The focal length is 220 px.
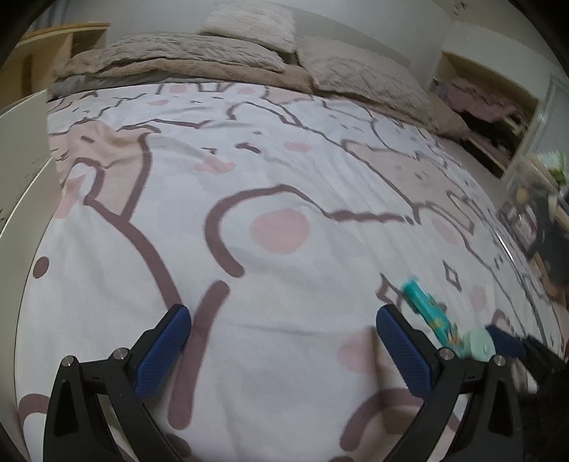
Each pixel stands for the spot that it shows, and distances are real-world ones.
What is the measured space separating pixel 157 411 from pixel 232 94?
1.748ft

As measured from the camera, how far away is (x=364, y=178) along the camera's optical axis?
0.266 metres

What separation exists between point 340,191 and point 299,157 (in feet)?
0.230

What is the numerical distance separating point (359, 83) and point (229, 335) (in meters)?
0.890

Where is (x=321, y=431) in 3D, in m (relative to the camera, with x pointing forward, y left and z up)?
(0.072, -0.018, -0.096)

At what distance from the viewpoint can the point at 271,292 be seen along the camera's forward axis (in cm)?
12.5

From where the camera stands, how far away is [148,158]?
20.0cm

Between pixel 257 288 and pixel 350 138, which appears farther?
pixel 350 138

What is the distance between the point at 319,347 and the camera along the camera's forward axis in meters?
0.106

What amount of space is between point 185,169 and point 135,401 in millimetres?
200

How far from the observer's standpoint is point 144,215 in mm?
145

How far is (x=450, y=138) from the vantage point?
2.926 ft

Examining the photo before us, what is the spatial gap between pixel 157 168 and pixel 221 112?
0.193 m

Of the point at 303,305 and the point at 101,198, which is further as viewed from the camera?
the point at 101,198

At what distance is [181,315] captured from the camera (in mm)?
93

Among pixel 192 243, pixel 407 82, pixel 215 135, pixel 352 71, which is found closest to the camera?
pixel 192 243

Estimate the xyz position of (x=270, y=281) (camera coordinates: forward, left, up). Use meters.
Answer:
(0.131, 0.008, -0.030)

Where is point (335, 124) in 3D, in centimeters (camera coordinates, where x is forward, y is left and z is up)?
(41.7, -10.6, 22.3)

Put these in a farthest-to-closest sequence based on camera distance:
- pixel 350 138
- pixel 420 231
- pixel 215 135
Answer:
1. pixel 350 138
2. pixel 215 135
3. pixel 420 231

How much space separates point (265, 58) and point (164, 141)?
0.574m

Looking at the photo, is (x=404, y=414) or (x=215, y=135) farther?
(x=215, y=135)

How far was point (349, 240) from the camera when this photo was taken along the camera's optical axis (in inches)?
6.73

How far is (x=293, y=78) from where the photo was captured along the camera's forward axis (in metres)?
0.616
